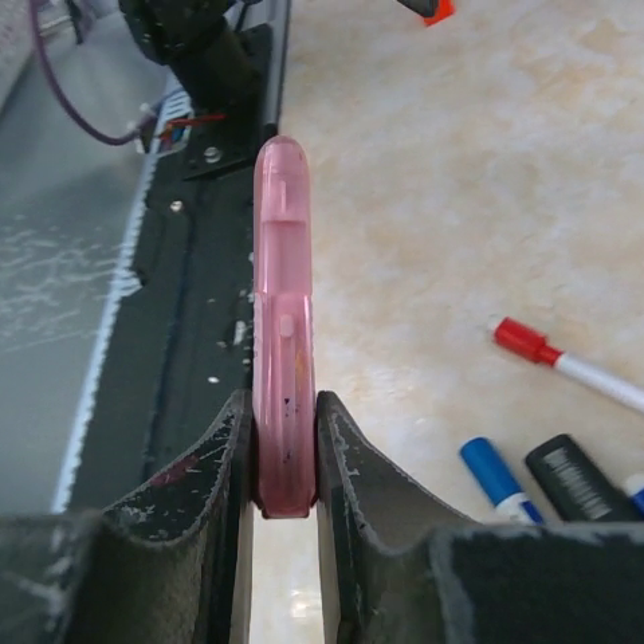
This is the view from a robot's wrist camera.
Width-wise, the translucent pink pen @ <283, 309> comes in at 0.5 inches.
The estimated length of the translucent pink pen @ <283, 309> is 3.2 inches.
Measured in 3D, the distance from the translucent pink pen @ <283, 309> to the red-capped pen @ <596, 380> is 7.9 inches.
